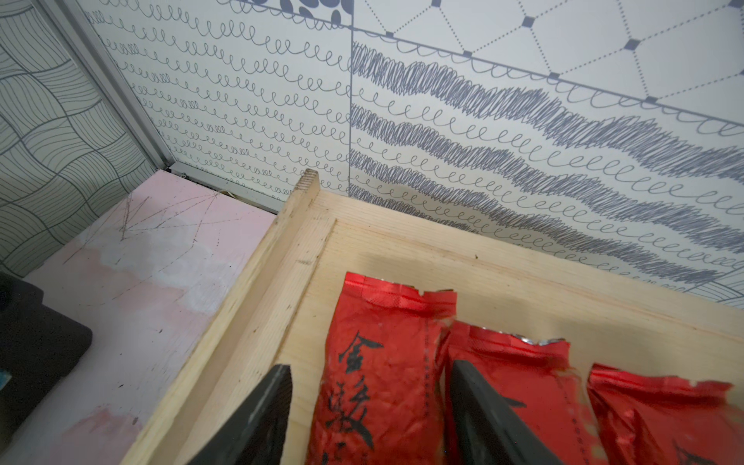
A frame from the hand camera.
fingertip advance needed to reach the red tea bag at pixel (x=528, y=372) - 8 mm
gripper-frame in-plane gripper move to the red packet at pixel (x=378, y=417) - right 3 mm, down 2 mm
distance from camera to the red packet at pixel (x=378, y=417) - 85 mm
